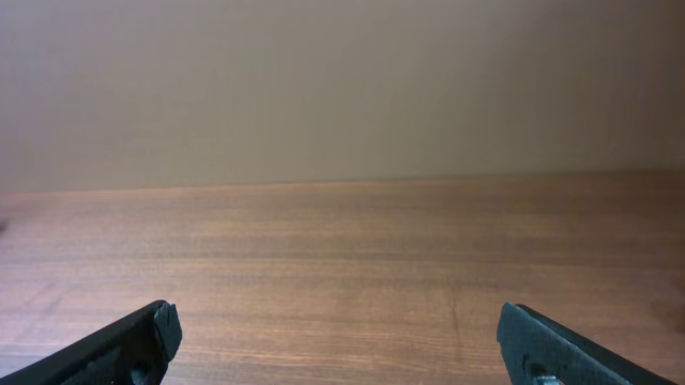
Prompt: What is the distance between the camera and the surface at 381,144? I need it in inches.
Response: 23 inches

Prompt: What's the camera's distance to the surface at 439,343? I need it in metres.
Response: 0.30 metres

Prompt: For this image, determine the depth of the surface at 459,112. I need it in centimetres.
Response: 55 centimetres

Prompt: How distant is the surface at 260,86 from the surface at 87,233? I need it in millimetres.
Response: 355 millimetres

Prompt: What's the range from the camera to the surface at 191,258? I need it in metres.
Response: 0.45 metres

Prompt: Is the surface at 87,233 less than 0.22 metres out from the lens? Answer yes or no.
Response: no

